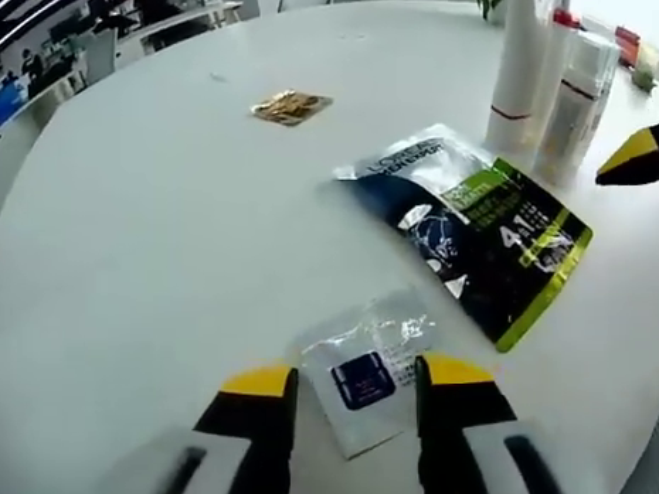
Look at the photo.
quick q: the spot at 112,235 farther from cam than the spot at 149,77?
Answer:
No.
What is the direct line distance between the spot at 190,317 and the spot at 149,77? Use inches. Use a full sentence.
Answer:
The spot at 149,77 lies at a distance from the spot at 190,317 of about 22.8 inches.
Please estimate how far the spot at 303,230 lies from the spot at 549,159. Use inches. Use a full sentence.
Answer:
Going straight from the spot at 303,230 to the spot at 549,159 covers 7.5 inches.
